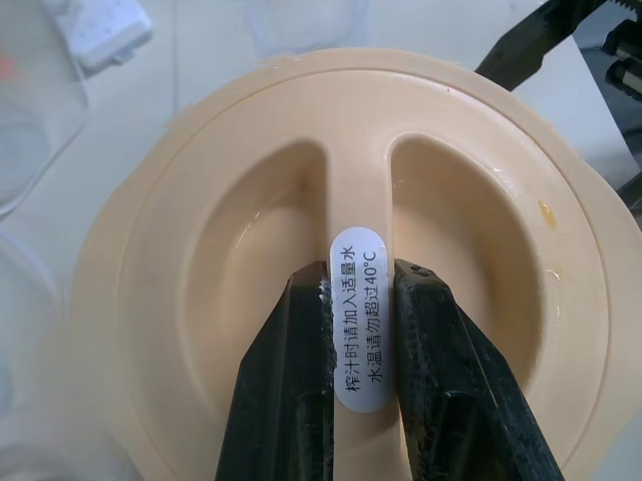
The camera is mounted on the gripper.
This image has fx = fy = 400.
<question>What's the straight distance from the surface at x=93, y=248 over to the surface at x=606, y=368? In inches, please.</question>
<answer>5.0</answer>
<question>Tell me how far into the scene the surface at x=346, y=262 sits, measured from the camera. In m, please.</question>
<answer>0.091</answer>
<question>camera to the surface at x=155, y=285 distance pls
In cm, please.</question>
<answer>9.8</answer>
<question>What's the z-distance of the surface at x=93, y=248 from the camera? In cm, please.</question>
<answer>10.0</answer>
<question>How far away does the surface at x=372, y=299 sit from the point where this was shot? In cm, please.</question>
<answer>8.8</answer>
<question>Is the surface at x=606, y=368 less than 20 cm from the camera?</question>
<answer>Yes.</answer>
